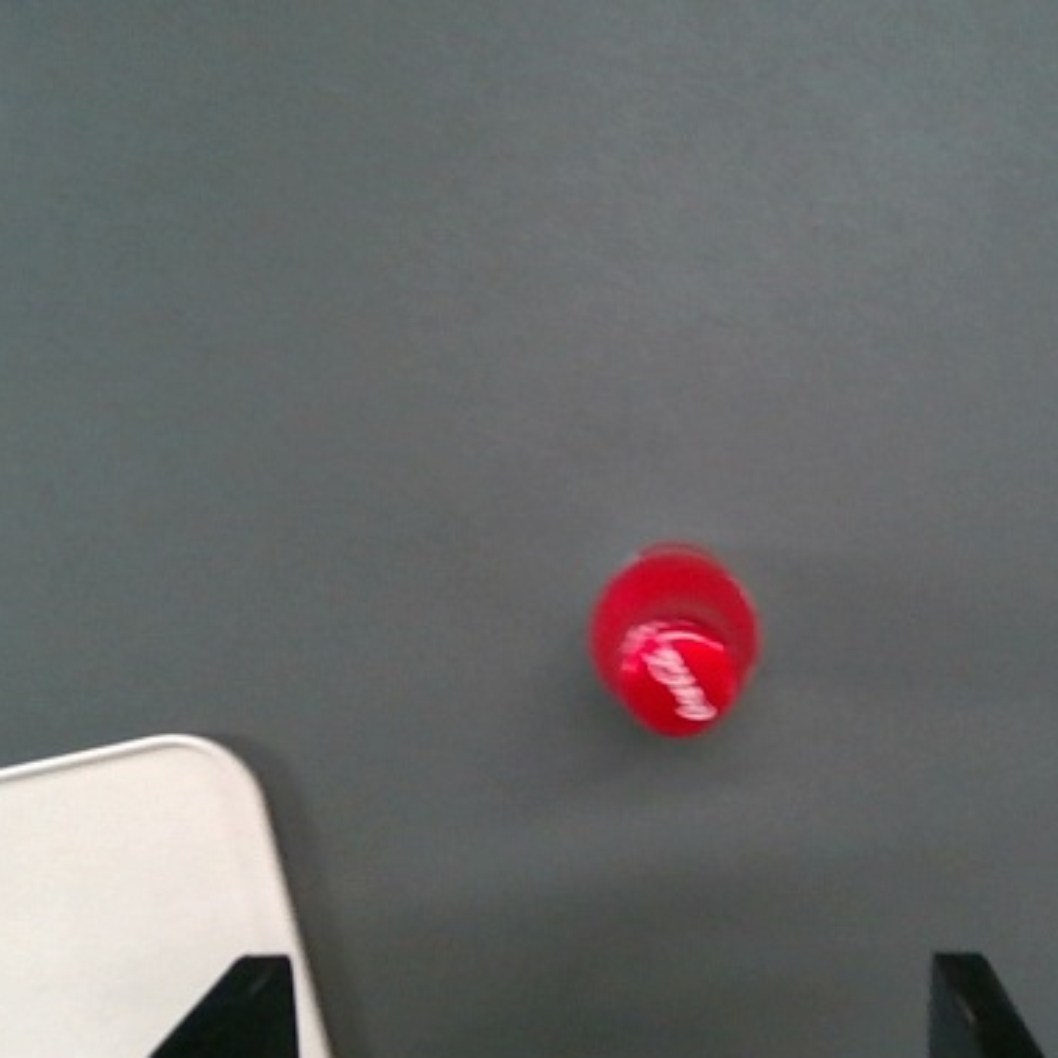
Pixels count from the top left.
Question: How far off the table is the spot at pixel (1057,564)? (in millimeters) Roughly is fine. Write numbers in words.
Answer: zero millimetres

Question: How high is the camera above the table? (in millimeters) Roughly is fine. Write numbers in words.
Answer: four hundred twenty-nine millimetres

